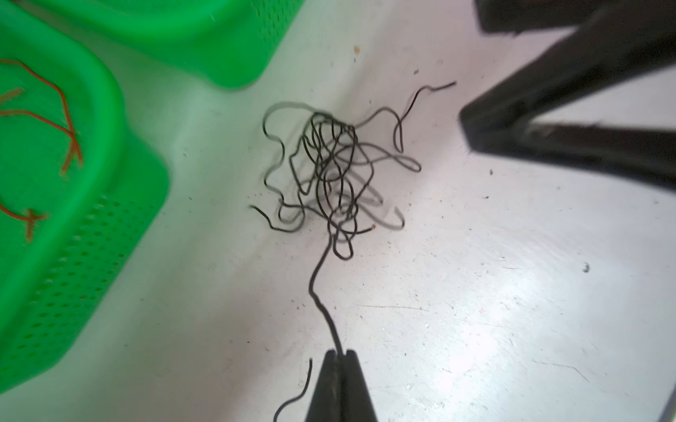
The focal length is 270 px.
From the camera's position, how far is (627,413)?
0.177 m

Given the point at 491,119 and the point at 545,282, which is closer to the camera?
the point at 491,119

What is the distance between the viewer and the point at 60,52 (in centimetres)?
16.1

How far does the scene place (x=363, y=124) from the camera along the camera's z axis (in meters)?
0.237

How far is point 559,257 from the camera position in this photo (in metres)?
0.200

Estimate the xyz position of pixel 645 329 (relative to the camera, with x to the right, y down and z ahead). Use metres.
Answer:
(0.214, 0.077, 0.185)

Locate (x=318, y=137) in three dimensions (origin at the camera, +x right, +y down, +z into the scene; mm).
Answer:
(-17, -61, 239)

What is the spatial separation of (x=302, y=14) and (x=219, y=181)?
0.574 ft

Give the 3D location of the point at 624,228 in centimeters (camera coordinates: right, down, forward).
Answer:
(21.3, 1.3, 19.9)

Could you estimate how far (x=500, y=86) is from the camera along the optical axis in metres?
0.065

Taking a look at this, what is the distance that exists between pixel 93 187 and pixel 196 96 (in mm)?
149

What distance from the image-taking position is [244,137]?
248 millimetres

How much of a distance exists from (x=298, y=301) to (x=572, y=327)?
0.201 m

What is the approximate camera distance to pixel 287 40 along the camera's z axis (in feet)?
0.864

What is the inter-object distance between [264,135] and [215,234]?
93 millimetres

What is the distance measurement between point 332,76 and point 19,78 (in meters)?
0.327

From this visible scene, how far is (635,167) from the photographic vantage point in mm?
63

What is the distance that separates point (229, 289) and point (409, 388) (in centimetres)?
15.7

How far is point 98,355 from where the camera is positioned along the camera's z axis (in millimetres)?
222

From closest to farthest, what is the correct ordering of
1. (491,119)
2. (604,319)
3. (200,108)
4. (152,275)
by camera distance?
1. (491,119)
2. (604,319)
3. (152,275)
4. (200,108)

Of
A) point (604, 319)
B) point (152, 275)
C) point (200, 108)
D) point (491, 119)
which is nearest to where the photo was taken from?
point (491, 119)

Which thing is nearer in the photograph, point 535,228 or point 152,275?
point 535,228

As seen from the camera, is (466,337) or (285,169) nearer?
(466,337)
